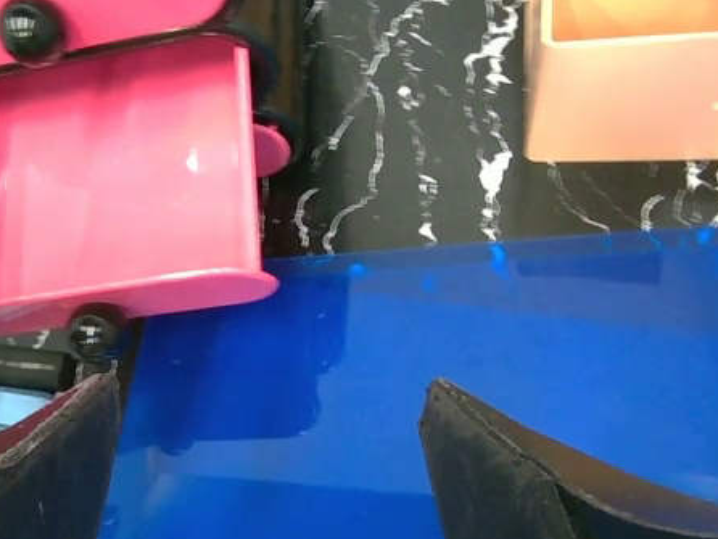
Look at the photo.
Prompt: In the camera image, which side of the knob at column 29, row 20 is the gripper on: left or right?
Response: right

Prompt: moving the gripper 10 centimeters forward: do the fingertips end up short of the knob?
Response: yes

